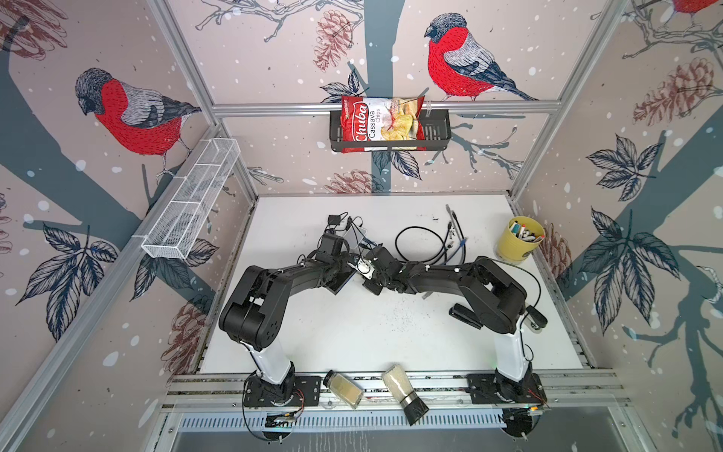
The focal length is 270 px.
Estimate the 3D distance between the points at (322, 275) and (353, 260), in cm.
15.4
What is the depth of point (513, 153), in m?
1.129
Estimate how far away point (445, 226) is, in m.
1.127
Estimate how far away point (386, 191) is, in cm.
128.6
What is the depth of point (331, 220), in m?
1.117
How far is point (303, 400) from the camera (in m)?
0.723
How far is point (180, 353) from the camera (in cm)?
80.2
